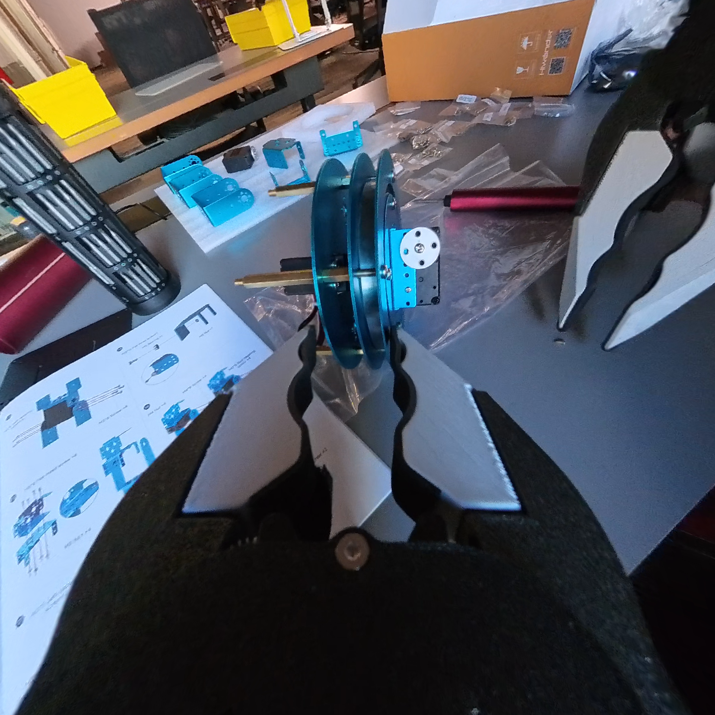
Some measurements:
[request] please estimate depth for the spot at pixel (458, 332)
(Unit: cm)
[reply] The spot at pixel (458, 332) sits about 21.7 centimeters away.
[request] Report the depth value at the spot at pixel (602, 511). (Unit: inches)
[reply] 5.6 inches.
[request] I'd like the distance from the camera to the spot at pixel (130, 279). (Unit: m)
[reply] About 0.284 meters from the camera.
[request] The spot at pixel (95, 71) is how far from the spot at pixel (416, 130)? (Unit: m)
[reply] That's roughly 7.223 meters.
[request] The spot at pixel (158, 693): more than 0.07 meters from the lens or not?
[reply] Nope.
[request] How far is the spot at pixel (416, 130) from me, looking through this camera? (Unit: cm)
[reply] Roughly 43.0 centimeters.
